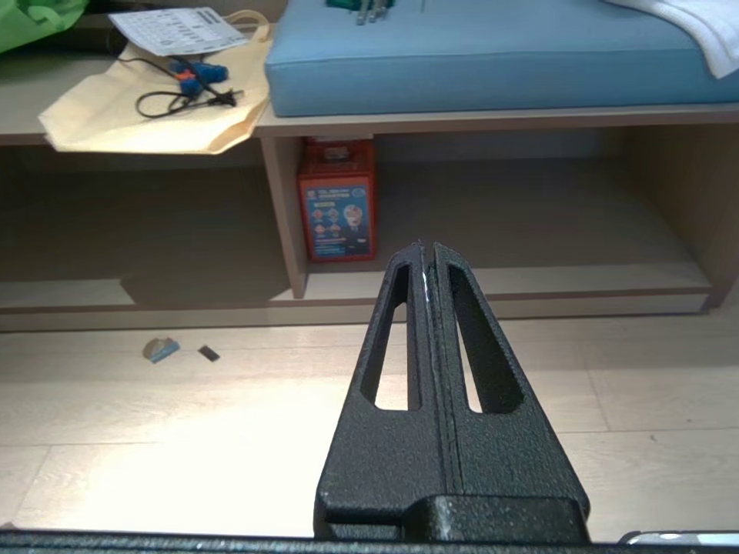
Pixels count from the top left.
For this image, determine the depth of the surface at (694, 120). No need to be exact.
Estimated at 28 inches.

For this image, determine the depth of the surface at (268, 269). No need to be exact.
Estimated at 40 inches.

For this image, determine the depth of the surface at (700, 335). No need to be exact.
Estimated at 37 inches.

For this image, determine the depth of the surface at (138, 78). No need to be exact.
Estimated at 33 inches.

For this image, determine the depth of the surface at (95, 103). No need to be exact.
Estimated at 30 inches.

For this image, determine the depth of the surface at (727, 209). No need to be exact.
Estimated at 34 inches.

